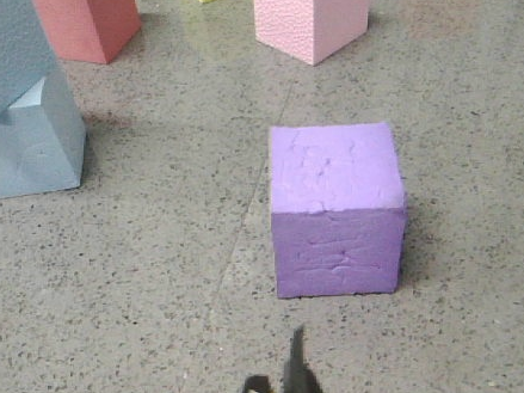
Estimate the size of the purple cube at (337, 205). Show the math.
Real size ≈ 8.0 cm
Opposite edges: (335, 126), (341, 293)
Size in the image = √((341 - 335)² + (293 - 126)²) = 167 px
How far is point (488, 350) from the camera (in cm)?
26.4
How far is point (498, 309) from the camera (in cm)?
27.8
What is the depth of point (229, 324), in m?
0.283
